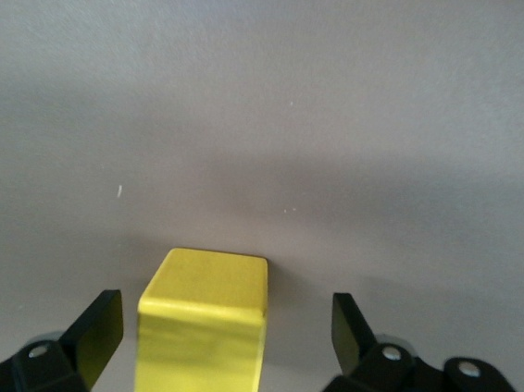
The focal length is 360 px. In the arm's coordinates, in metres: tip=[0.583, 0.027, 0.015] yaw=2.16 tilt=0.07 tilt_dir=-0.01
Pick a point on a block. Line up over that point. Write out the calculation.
Block: at (204, 319)
Going straight down, the gripper lands at: (230, 301)
Offset right in the image ≈ -0.007 m
Offset up in the image ≈ 0.009 m (measured parallel to the ground, though from here the point appears below the landing spot)
Image right, in the arm's axes = (cos(yaw), sin(yaw)) = (cos(2.16), sin(2.16)) = (-0.556, 0.831)
Image up, in the arm's axes = (-sin(yaw), cos(yaw)) = (-0.831, -0.556)
Move = offset right × image right + offset up × image up = -0.007 × (-0.556, 0.831) + 0.009 × (-0.831, -0.556) = (-0.004, -0.011) m
New position = tip + move = (0.583, 0.027) + (-0.004, -0.011) = (0.579, 0.016) m
Distance to move = √((-0.004)² + (-0.011)²) = 0.012 m
Lined up already (within 0.02 m)? 0.012 < 0.02, so yes
